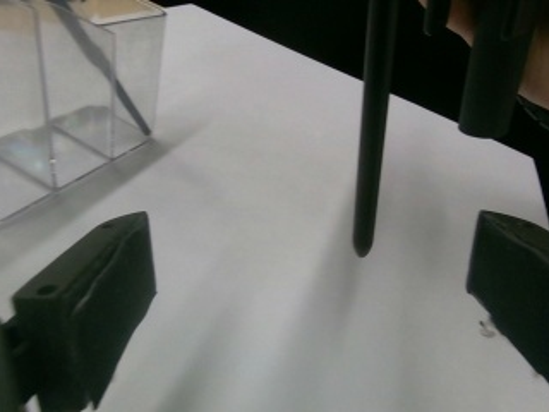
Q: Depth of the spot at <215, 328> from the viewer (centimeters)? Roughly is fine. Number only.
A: 17
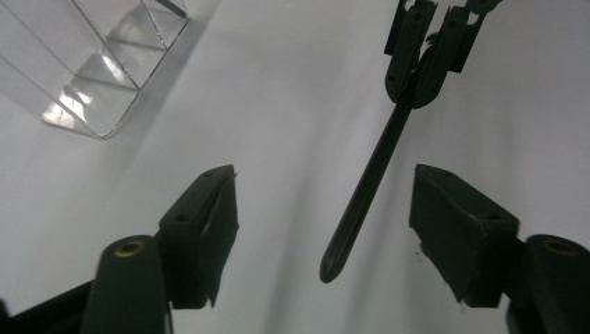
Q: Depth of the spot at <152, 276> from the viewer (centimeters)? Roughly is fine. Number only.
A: 6
